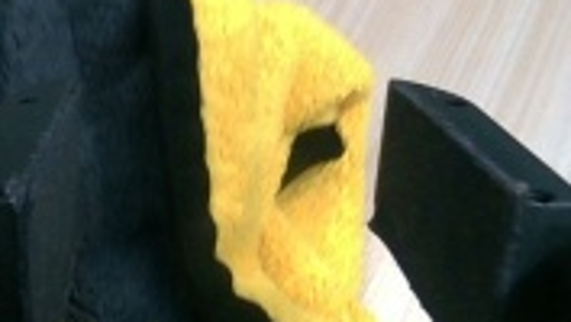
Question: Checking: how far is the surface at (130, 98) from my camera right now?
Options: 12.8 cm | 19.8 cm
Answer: 12.8 cm

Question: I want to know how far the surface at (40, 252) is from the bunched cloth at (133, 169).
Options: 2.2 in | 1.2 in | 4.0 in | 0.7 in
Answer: 2.2 in

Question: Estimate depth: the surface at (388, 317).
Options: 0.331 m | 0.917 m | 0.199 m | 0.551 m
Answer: 0.199 m

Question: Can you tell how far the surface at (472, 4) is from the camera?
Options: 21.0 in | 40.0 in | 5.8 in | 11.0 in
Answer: 11.0 in

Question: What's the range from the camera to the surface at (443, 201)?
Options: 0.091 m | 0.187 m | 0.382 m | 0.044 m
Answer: 0.091 m

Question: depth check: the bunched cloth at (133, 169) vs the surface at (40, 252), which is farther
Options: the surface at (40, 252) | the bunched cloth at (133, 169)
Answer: the bunched cloth at (133, 169)

